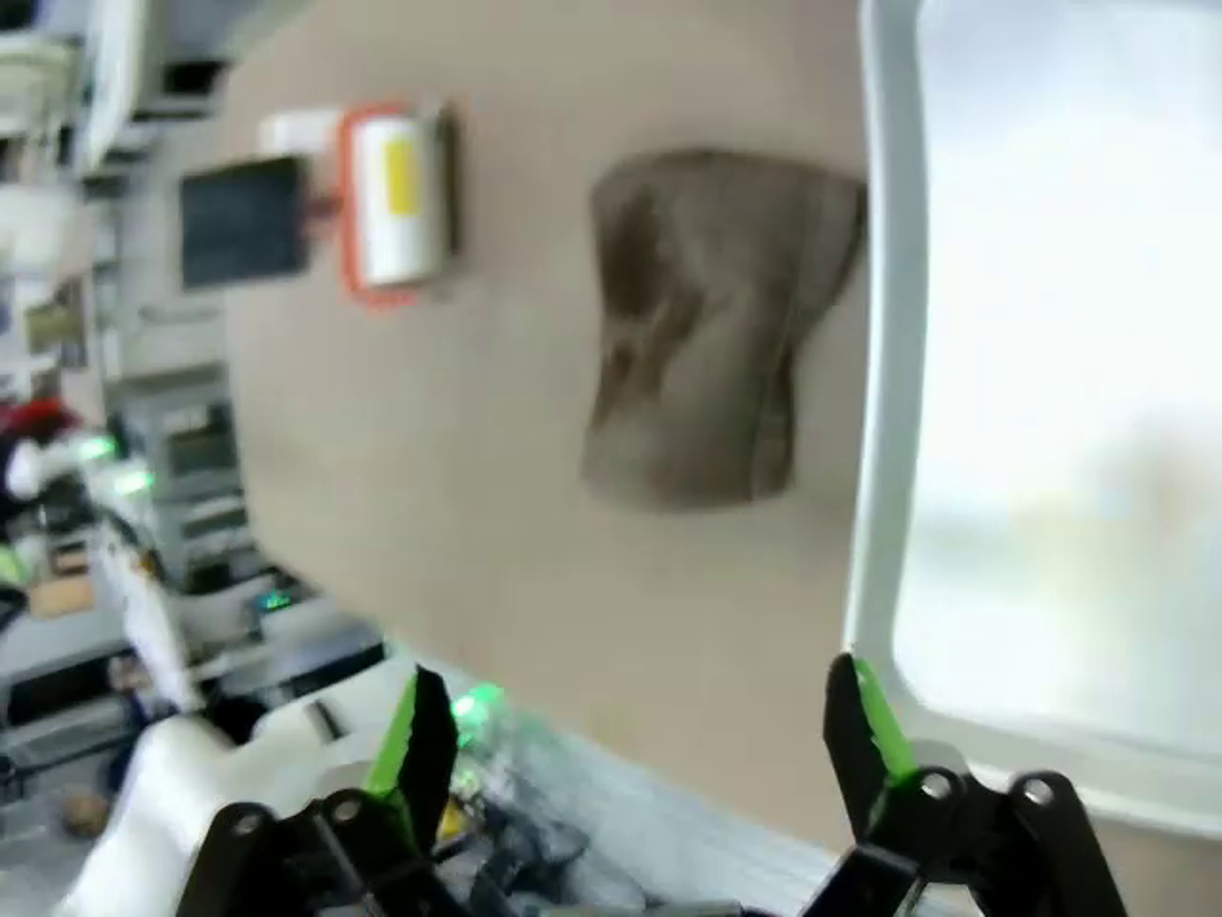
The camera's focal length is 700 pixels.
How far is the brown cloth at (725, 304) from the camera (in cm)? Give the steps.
Real size ≈ 16.4 cm
Edges: (718, 504), (731, 153)
Apparent size = √((731 - 718)² + (504 - 153)²) = 351 px
Distance = focal length × real size / apparent size = 700 × 16.4 / 351 = 32.7 cm
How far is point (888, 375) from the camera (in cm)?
25.6
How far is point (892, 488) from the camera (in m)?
0.271
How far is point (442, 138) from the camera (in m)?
0.413
